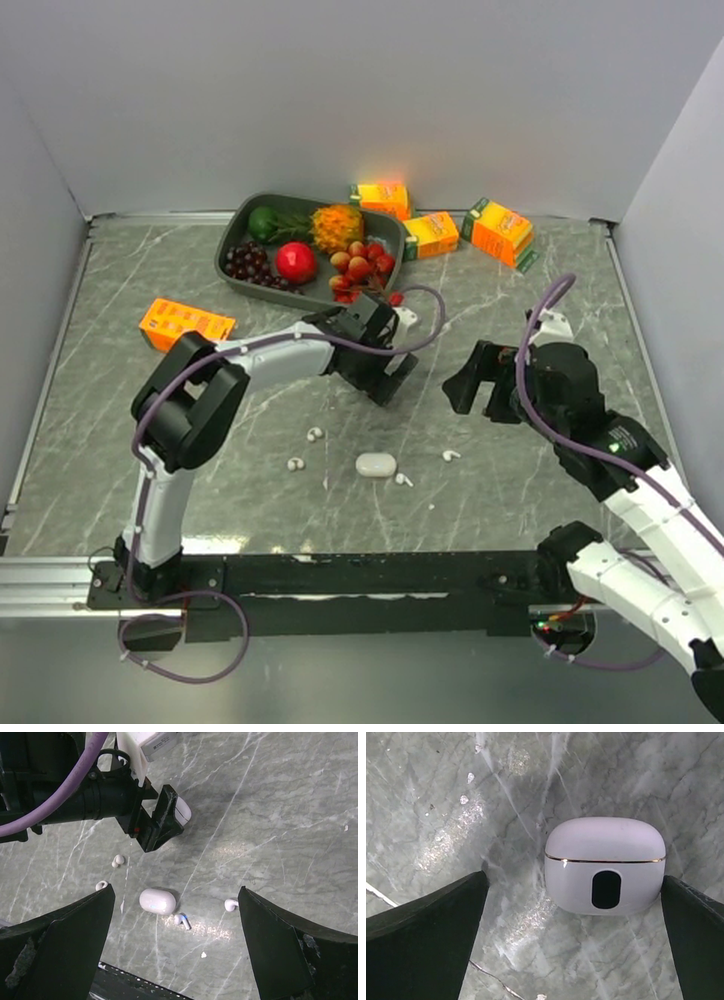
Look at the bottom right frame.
Am I right that the closed white charging case at column 604, row 864 is wider than 10cm? Reply YES or NO.
NO
Depth to the closed white charging case at column 604, row 864, please. (in cm) Answer in a sentence.
From the viewpoint of this photo, the closed white charging case at column 604, row 864 is 13cm away.
